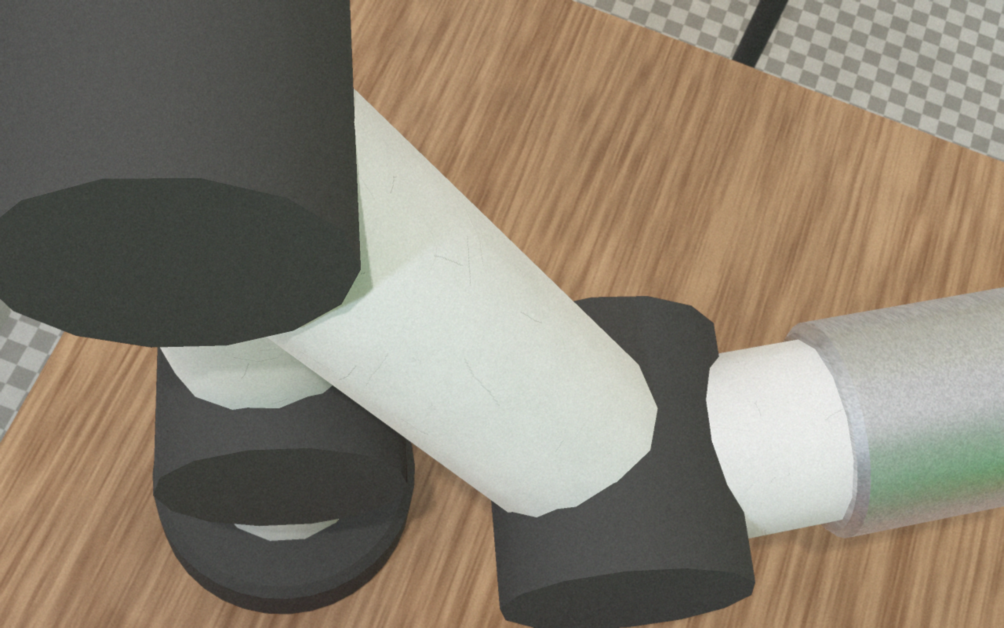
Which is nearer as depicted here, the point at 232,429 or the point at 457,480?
the point at 232,429

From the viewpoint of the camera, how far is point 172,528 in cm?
52.6

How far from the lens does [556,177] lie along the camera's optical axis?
2.160 ft

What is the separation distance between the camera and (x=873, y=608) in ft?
1.920

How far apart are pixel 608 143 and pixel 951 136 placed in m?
1.212

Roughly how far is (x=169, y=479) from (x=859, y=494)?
214 mm

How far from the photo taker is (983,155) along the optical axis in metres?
0.698

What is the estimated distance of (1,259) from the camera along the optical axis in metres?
0.277

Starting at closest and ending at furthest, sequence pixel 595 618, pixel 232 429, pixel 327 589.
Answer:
pixel 232 429 → pixel 595 618 → pixel 327 589

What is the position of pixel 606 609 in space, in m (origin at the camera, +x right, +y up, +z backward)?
(0.033, -0.094, -0.427)

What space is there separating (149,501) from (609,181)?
266 millimetres

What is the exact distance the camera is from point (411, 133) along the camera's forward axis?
65.8 centimetres

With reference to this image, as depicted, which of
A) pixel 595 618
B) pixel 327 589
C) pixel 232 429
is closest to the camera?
pixel 232 429

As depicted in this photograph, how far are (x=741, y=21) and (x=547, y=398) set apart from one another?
1511 millimetres

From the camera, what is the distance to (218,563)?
1.712 feet

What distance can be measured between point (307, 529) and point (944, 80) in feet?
4.876

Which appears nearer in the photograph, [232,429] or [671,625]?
[232,429]

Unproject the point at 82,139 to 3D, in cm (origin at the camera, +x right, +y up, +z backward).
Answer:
(-8.0, 3.3, -25.7)

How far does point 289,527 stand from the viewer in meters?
0.515

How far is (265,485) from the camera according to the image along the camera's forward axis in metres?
0.424

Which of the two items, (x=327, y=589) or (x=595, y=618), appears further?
(x=327, y=589)

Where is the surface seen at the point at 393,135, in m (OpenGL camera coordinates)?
(-0.026, 0.043, -0.326)

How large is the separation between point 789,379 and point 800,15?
4.846ft
